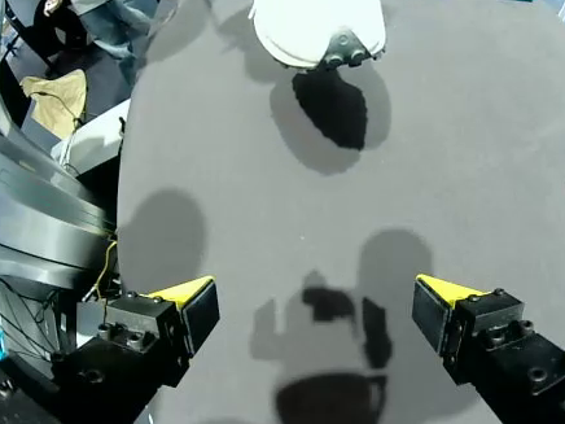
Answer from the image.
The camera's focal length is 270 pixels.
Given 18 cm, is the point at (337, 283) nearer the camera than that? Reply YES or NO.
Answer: NO.
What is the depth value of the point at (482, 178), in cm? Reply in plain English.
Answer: The distance between the lens and the point at (482, 178) is 24.7 cm.
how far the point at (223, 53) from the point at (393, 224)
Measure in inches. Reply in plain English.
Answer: The distance of the point at (223, 53) from the point at (393, 224) is about 14.6 in.
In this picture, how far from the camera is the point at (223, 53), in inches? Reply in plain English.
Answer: The point at (223, 53) lies at roughly 15.4 in from the camera.
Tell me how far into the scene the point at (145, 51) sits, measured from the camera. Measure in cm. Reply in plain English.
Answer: From the viewpoint of this photo, the point at (145, 51) is 46.3 cm away.
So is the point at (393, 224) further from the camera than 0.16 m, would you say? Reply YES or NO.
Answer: YES.
